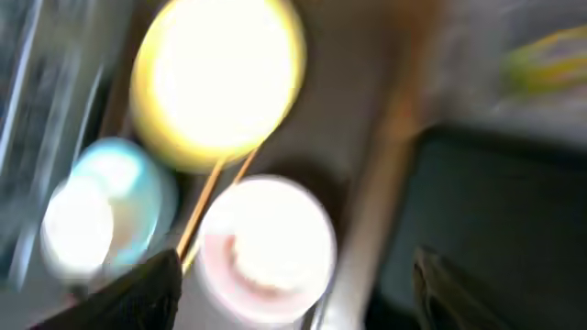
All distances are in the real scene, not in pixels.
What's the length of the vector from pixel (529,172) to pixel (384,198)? About 11.4 cm
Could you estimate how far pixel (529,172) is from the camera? About 23.7 cm
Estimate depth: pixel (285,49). About 28.8 cm
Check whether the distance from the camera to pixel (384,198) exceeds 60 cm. Nope
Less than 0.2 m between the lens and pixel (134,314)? Yep
